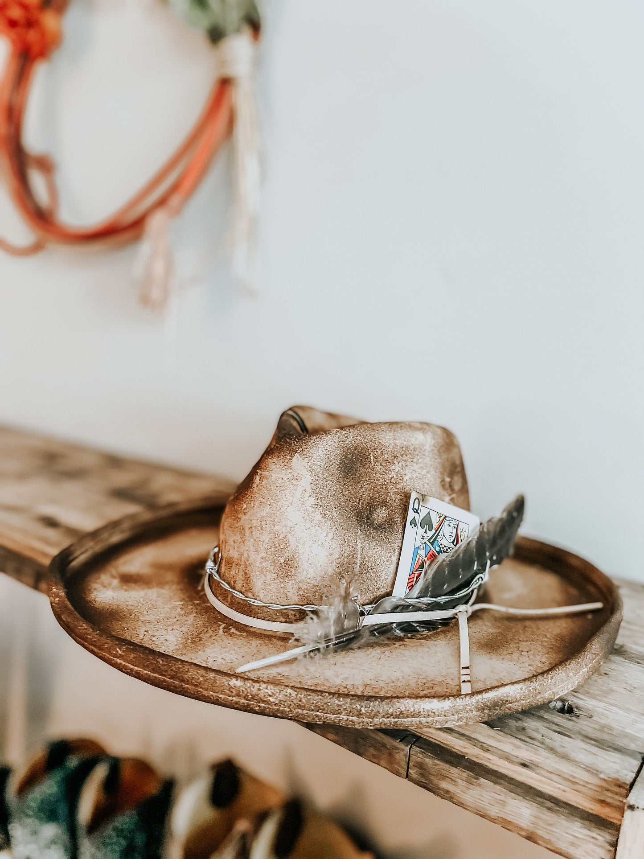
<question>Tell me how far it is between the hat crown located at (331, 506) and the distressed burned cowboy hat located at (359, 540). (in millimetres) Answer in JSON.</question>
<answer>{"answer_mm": 30}</answer>
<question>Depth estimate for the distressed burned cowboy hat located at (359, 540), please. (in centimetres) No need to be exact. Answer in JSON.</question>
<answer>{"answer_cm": 57}</answer>
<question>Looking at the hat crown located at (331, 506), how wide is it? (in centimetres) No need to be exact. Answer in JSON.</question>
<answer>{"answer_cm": 19}</answer>
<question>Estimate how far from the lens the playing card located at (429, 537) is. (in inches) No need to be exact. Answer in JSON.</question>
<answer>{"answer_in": 23}</answer>
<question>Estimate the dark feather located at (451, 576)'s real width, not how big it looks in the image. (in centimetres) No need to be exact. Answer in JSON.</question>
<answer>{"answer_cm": 4}</answer>
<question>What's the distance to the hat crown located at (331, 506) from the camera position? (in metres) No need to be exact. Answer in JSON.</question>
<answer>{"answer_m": 0.57}</answer>
